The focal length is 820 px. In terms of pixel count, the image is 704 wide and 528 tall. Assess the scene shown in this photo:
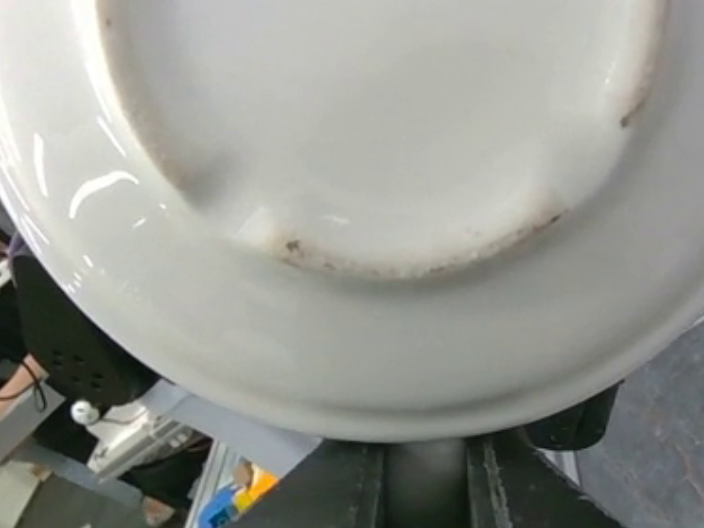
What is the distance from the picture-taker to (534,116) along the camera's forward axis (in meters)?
0.085

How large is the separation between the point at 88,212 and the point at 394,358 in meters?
0.040

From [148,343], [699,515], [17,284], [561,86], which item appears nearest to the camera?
[561,86]

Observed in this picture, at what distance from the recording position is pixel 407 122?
8.7 cm

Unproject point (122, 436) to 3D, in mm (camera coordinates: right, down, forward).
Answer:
(-416, 318, 1538)

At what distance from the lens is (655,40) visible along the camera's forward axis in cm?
8.3

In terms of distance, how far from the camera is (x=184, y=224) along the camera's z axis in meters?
0.096

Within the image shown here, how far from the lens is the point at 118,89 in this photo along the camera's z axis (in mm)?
90

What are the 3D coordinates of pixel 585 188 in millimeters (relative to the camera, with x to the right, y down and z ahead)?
(25, -8, 86)

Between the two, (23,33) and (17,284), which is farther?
(17,284)

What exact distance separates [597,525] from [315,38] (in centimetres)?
5.8

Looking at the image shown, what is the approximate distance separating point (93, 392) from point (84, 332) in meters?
0.056

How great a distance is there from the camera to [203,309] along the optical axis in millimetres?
100

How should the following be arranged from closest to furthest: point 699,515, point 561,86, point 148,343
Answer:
1. point 561,86
2. point 148,343
3. point 699,515

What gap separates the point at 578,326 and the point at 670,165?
0.022 meters

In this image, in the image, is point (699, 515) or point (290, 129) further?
point (699, 515)

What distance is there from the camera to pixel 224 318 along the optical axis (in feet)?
0.327

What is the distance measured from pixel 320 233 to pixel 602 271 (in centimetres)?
3.3

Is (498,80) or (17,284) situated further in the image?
(17,284)

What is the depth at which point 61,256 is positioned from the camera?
10.5 cm

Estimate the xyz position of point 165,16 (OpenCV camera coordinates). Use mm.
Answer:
(-19, -26, 90)

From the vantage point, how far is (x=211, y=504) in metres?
1.077

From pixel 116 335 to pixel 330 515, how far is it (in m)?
0.040
